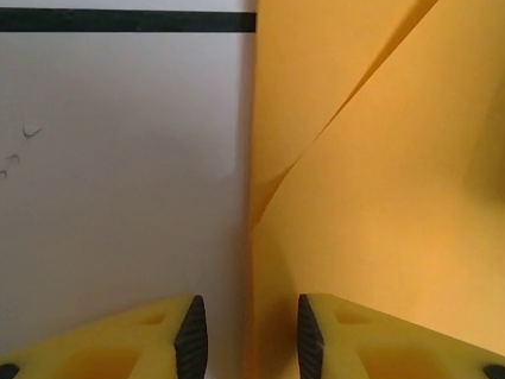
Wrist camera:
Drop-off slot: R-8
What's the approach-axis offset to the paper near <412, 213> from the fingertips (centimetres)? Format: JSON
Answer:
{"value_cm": 2.5}
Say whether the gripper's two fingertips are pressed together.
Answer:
No, there is a gap between the two fingertips.
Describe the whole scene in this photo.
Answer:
A close-up shows two yellow gripper fingers with dark ridged tips reaching in from the bottom edge. Between and beyond them, a pale surface with a dark stripe across its top fills the left side, while a yellow-orange, paper-like sheet with a diagonal fold or flap edge covers the right.
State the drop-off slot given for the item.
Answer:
Slot R-8
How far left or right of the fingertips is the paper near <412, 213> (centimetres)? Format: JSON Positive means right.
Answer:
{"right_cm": 3.9}
